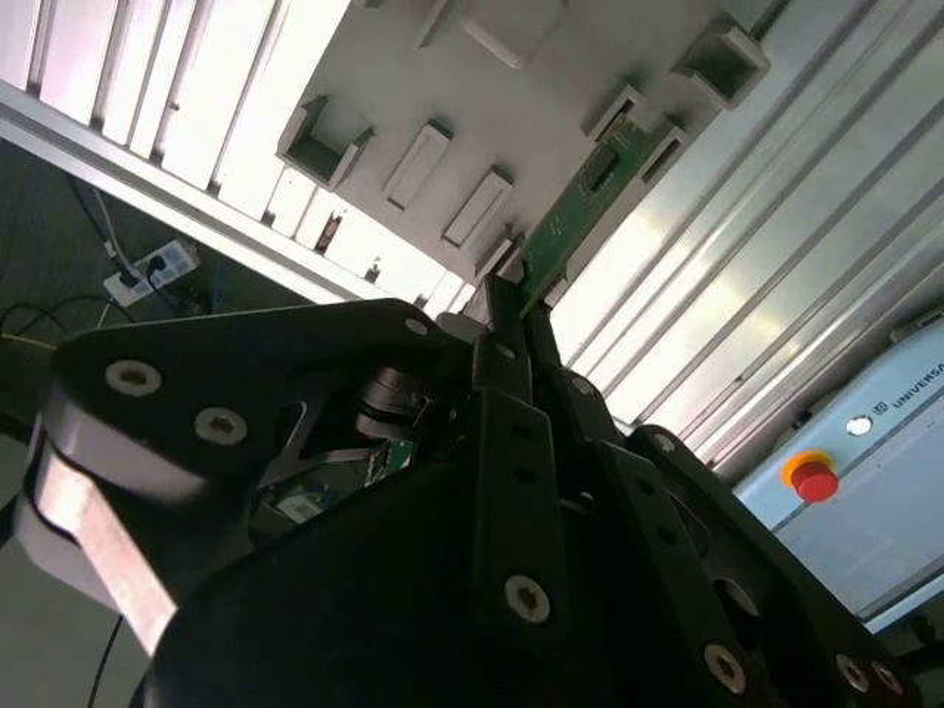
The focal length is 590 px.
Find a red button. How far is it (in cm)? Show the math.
Pixel: (814, 480)
Edge pixels: (799, 466), (830, 497)
Apparent size = sqrt((830 - 799)**2 + (497 - 466)**2) = 44 px
Real size ~ 3.1 cm
Depth = focal length * real size / apparent size = 590 * 3.1 / 44 = 41.6 cm
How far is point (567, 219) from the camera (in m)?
0.161
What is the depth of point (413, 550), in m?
0.071
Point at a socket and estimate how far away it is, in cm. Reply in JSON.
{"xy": [182, 258], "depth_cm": 130.5}
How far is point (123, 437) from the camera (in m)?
0.065
